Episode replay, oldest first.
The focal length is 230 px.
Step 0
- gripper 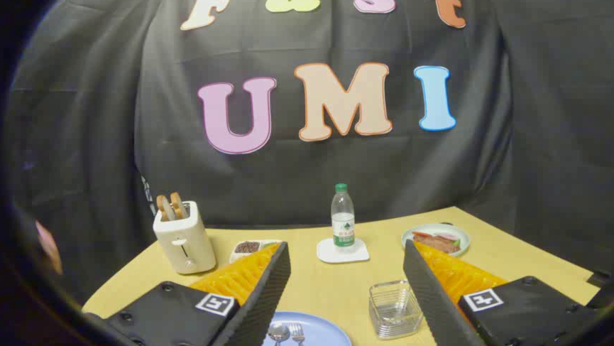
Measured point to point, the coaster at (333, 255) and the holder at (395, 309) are 0.275 metres apart.
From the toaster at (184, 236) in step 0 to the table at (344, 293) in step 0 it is 0.390 metres.
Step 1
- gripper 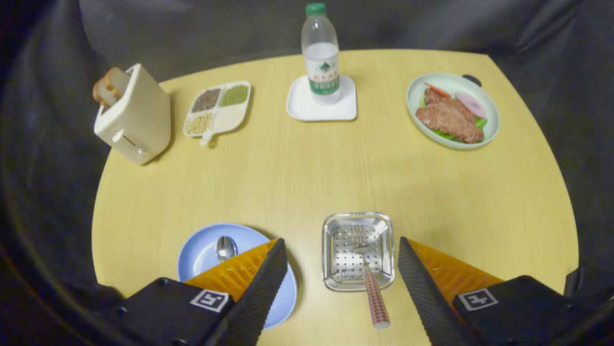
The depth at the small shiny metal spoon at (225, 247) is 0.335 metres.
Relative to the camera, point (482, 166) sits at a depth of 0.324 metres.
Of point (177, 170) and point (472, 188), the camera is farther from point (177, 170).
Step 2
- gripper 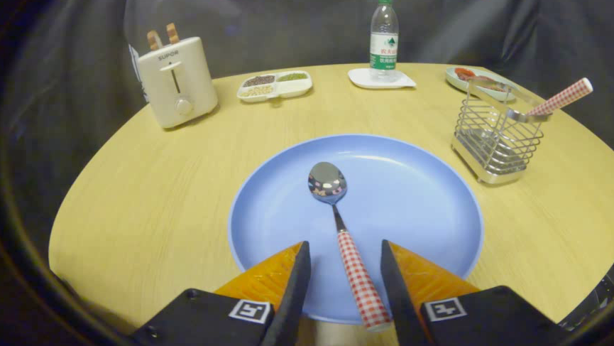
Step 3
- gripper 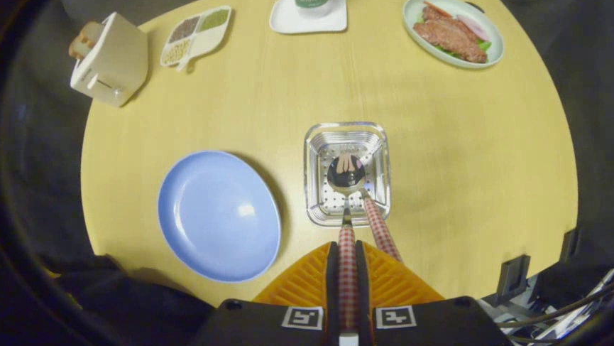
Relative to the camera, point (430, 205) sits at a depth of 0.277 metres.
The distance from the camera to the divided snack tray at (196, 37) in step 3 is 0.340 metres.
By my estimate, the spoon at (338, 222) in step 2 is 0.193 metres from the camera.
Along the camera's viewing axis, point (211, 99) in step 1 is 0.489 metres out.
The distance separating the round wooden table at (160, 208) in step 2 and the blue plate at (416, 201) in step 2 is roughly 0.278 metres.
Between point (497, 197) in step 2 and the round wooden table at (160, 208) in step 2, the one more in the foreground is point (497, 197) in step 2.
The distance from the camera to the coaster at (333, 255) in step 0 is 0.588 metres.
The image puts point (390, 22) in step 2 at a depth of 0.364 metres.
